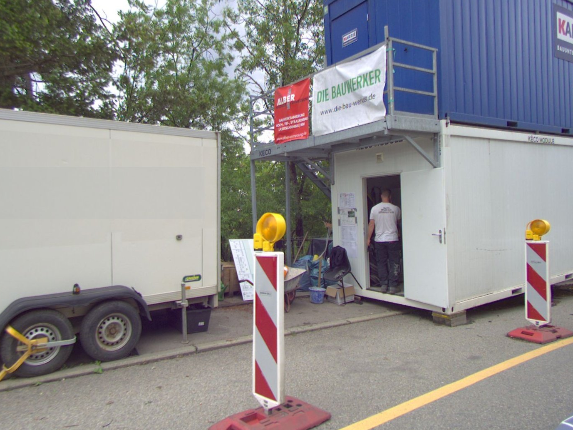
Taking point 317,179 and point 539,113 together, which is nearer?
point 539,113

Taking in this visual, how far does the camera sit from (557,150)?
854cm

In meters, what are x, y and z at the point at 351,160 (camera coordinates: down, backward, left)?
(-0.99, -7.92, -1.21)

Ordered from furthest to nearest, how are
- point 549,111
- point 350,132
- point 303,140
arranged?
point 549,111, point 303,140, point 350,132

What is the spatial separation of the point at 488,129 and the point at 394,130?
89.4 inches

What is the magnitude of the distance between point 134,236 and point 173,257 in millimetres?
566

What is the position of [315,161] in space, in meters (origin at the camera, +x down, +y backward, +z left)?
(-0.98, -7.90, -0.54)

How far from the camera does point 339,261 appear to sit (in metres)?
7.75

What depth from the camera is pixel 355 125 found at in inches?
246

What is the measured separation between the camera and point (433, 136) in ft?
21.4

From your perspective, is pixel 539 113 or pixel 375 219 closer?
pixel 375 219

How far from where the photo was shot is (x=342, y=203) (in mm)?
8152

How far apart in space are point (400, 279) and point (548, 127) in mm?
4026

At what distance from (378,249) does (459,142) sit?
2.11 m

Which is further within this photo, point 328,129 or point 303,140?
point 303,140

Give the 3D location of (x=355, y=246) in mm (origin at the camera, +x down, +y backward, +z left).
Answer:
(568, -7979, -1285)

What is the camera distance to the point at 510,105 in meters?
7.54

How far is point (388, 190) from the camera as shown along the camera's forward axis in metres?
7.43

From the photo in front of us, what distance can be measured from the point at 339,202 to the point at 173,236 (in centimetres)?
416

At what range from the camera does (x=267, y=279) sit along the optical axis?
6.79 metres

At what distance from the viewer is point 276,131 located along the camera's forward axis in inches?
306

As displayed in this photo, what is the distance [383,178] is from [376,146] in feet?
5.73

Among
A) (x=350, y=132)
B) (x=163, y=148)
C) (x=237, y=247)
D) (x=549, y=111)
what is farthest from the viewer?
(x=549, y=111)
